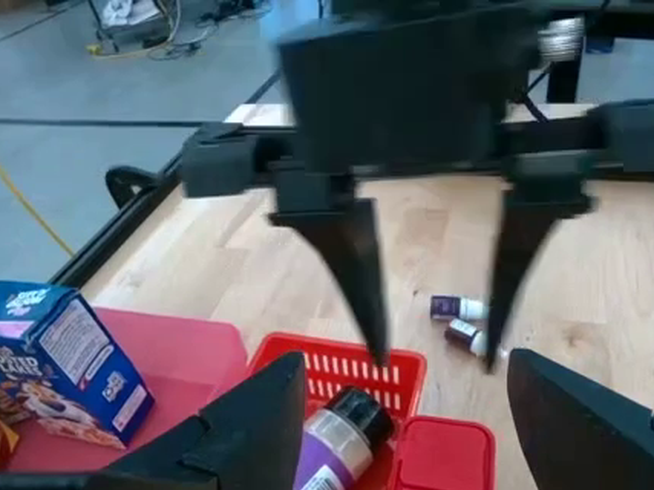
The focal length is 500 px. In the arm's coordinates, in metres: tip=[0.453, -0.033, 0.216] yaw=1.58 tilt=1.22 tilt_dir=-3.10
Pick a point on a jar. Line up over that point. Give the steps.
Jar: pixel (322, 450)
Where the gripper would land: below the image
Error right in the image: about -0.048 m
Error up in the image: about 0.083 m
Image right, in the arm's axes = (cos(yaw), sin(yaw)) = (cos(1.58), sin(1.58)) = (-0.009, 1.000)
Image up, in the arm's axes = (-sin(yaw), cos(yaw)) = (-1.000, -0.009)
Move = error right * image right + error up * image up = -0.048 * (-0.009, 1.000) + 0.083 * (-1.000, -0.009) = (-0.083, -0.049) m
Target = tip + move = (0.453, -0.033) + (-0.083, -0.049) = (0.370, -0.082) m
Distance to move = sqrt((-0.083)^2 + (-0.049)^2) = 0.096 m
Already lined up (within 0.02 m)? 0.096 >= 0.02, so no
